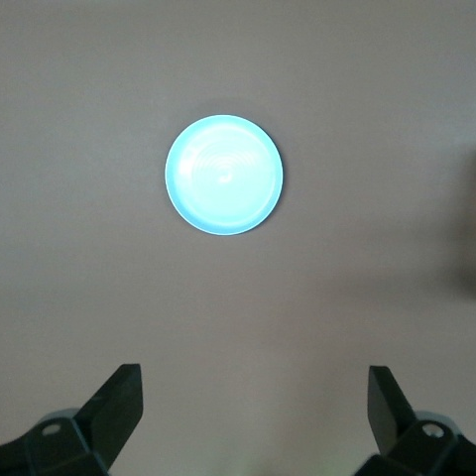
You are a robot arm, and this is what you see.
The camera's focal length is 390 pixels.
I'm curious how wide the blue plate @ (223, 166) is. Use millimetres. Digits only.
Answer: 182
The blue plate @ (223, 166) — depth? Use millimetres. Digits only.
Answer: 605
